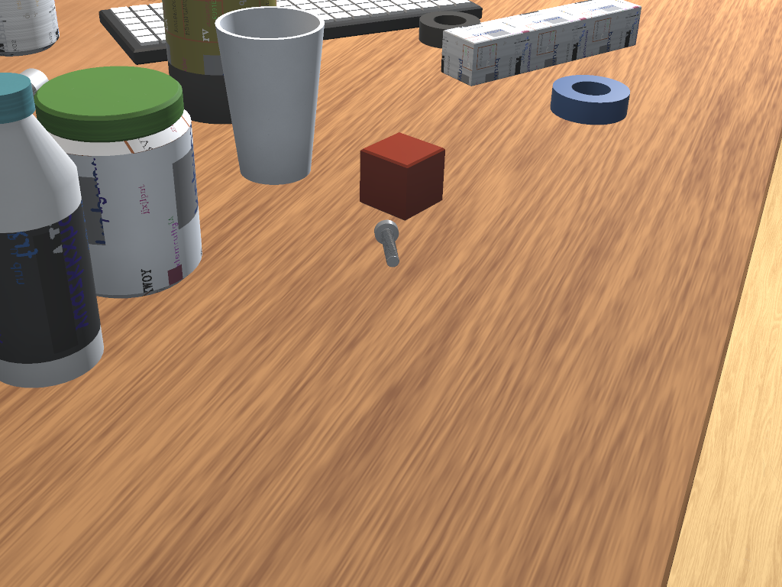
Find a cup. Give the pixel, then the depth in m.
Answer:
[272, 89], 0.665 m

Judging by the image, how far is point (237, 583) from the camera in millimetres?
406

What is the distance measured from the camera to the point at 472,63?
34.34 inches

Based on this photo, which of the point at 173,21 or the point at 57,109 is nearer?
the point at 57,109

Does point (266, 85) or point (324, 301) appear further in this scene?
point (266, 85)

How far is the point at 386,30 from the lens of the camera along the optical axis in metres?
0.997

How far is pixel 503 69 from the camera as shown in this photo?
0.897 m

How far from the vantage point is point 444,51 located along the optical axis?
2.946ft

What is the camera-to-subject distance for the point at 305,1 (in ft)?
3.344

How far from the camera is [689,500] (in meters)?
1.357

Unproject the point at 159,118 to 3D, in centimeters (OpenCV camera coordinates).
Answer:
(-12.2, -9.3, 53.7)

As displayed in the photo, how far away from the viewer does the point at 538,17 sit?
0.929m

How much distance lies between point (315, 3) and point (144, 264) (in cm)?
52.9

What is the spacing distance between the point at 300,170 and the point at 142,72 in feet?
0.529

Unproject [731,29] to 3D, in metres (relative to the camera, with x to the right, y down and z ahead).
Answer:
(0.350, -0.271, 1.042)

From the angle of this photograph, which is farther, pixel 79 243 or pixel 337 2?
pixel 337 2

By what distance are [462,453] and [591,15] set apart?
58.9 centimetres

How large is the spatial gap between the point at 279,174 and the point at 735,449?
3.223 ft
